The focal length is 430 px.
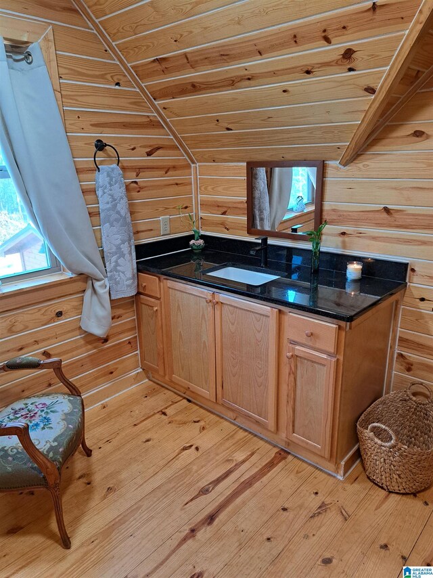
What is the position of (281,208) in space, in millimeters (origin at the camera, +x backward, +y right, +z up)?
(-2529, 385, 477)

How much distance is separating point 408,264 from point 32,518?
209cm

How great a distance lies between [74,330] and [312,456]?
1468 millimetres

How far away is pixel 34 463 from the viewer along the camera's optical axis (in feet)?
5.47

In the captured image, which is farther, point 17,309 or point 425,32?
point 17,309

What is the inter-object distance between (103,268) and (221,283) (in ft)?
2.39

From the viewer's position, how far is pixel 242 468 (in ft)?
7.00

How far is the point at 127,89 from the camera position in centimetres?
246

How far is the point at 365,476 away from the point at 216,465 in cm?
72

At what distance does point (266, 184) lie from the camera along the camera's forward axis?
8.45ft

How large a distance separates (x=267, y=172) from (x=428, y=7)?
1.27 meters

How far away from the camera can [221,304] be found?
227cm

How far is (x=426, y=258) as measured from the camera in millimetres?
2041

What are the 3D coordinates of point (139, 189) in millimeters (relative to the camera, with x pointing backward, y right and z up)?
(-2658, -476, 618)

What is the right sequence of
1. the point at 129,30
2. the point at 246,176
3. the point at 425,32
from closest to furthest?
the point at 425,32, the point at 129,30, the point at 246,176

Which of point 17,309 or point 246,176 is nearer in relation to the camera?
point 17,309

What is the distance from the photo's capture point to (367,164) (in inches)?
84.2

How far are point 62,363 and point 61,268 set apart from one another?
55cm

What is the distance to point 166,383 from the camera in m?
2.86

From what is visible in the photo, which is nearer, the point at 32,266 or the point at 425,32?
the point at 425,32

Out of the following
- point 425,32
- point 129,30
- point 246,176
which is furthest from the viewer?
point 246,176

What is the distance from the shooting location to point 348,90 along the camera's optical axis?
1.80 metres

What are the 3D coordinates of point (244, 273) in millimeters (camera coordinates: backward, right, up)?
(-2652, 174, 98)
